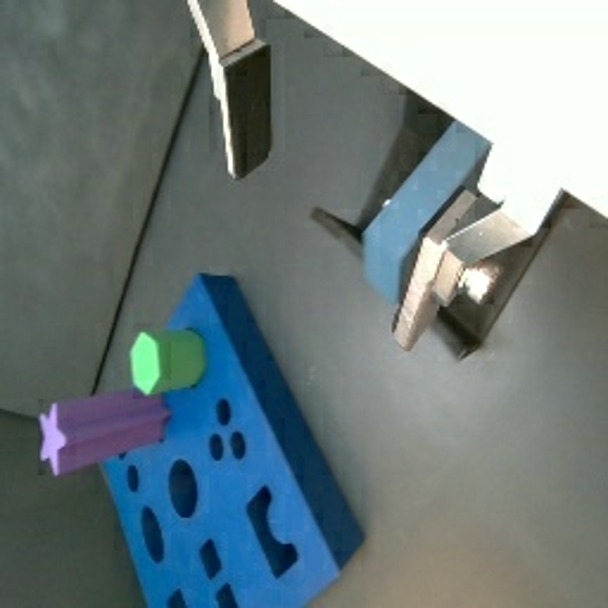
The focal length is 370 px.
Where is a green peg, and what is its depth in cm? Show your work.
Location: (162, 359)
Opposite edges: (131, 362), (205, 362)
Size in pixels = 205 - 131 = 74 px
Actual size ≈ 6.3 cm
Depth = focal length * actual size / size in pixels = 370 * 6.3 / 74 = 31.5 cm
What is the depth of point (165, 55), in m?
0.412
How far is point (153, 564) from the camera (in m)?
0.386
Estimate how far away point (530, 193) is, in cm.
8.3
